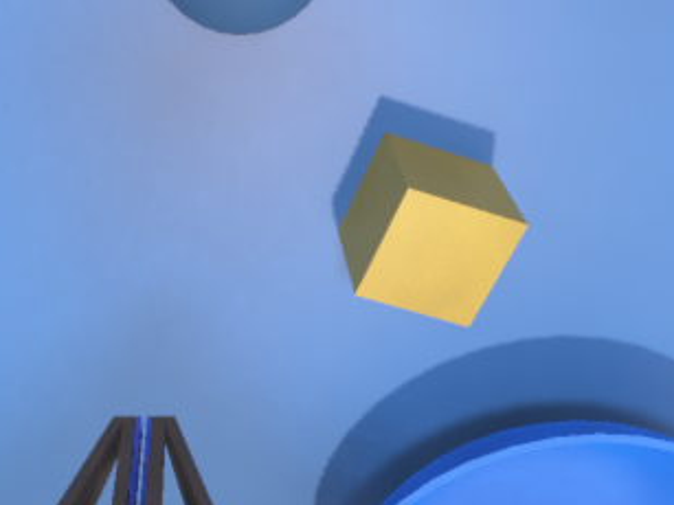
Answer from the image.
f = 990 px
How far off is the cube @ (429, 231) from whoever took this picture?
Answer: 24.2 centimeters.
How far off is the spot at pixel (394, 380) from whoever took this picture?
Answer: 30.6 centimeters.
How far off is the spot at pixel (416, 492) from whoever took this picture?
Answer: 28.4 centimeters.
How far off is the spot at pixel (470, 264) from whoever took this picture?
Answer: 24.9 centimeters.
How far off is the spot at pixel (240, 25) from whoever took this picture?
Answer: 20.6 centimeters.
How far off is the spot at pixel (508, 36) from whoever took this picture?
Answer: 25.3 centimeters.
